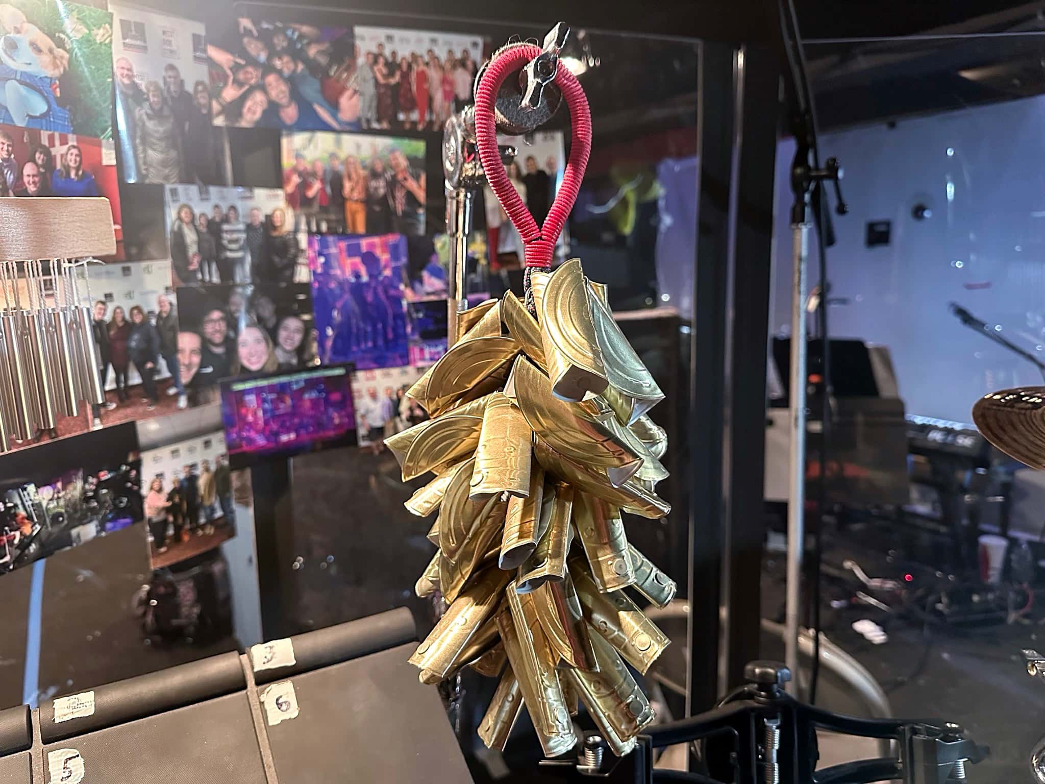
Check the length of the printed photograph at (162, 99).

about 14 cm

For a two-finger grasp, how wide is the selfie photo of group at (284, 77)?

about 12 cm

